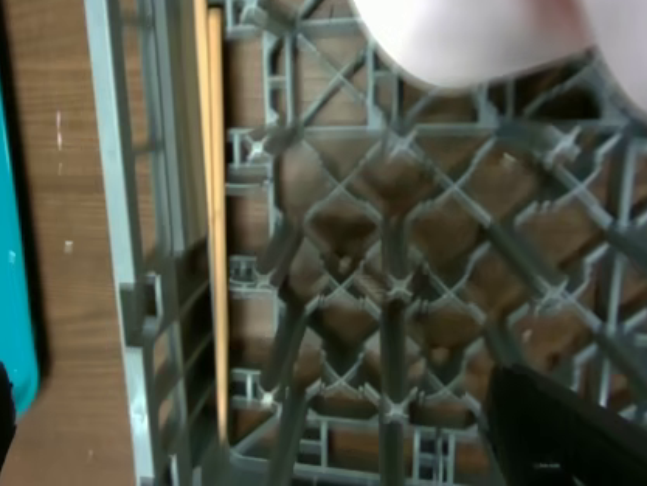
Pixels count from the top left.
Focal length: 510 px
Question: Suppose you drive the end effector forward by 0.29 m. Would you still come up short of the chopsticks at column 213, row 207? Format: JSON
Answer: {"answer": false}

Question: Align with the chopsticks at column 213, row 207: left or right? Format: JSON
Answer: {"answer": "left"}

